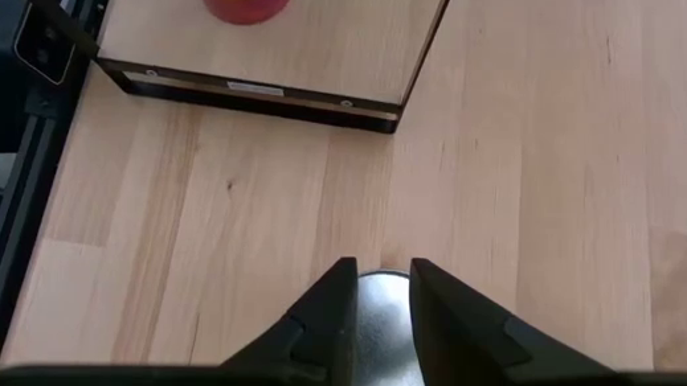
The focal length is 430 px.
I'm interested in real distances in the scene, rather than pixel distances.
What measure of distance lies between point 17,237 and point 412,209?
0.880 ft

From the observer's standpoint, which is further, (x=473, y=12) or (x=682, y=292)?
(x=473, y=12)

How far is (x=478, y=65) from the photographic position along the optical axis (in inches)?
13.12

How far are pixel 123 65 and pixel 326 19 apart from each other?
13.4 cm

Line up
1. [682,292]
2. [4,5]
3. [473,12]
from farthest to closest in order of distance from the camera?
1. [473,12]
2. [682,292]
3. [4,5]

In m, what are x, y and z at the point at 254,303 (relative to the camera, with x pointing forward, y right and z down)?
(0.285, -0.059, 0.073)

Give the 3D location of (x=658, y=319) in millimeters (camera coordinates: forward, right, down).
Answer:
(290, 215, 86)

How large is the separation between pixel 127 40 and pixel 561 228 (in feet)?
1.046

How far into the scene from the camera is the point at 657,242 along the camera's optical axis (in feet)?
0.996

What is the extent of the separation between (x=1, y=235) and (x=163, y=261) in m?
0.109

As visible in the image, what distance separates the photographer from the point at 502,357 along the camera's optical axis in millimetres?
58

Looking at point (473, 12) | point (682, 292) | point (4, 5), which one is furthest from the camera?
point (473, 12)

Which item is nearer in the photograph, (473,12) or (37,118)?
(37,118)

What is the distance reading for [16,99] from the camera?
0.359m

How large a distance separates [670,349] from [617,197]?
0.352 ft

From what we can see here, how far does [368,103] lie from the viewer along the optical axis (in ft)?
0.918

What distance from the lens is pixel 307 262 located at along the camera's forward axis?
292 millimetres

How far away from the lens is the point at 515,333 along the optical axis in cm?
6.5

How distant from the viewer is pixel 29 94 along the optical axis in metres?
0.308

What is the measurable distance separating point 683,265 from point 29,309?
0.447 metres

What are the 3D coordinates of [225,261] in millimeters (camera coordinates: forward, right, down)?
(291, -79, 46)

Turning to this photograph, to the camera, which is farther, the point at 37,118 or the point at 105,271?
the point at 37,118

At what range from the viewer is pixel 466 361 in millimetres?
65
